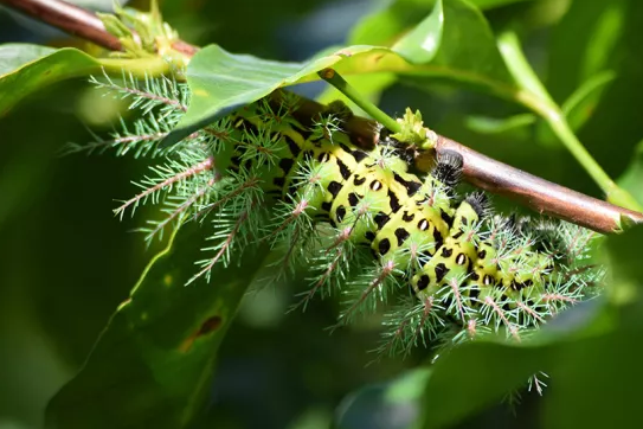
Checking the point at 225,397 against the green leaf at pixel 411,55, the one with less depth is the green leaf at pixel 411,55.
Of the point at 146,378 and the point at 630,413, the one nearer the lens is the point at 630,413.
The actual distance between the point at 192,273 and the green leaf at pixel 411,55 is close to 5.5 centimetres.
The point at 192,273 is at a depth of 23.2 centimetres.
